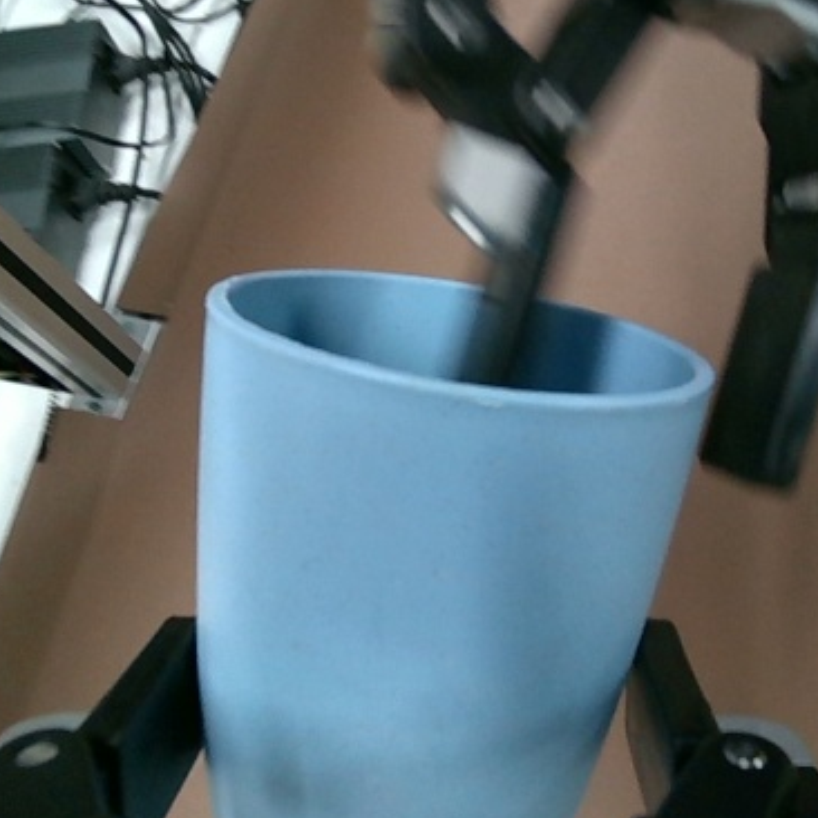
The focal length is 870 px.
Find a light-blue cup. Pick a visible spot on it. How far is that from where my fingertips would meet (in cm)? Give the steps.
Where the fingertips would meet: at (419, 650), depth ≈ 16.4 cm
Light-blue cup: at (434, 548), depth ≈ 10.4 cm
Forward = object depth − fingertip depth = 10.4 − 16.4 = -6.0 cm
Right of the fingertips ≈ 0.6 cm
Down from the fingertips ≈ -3.5 cm
Distance = √(forward² + right² + down²) = √((-6.0)² + 0.6² + (-3.5)²) = 7.0 cm
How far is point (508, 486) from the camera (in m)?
0.102
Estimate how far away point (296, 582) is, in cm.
11.0
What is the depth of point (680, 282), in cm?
52.4
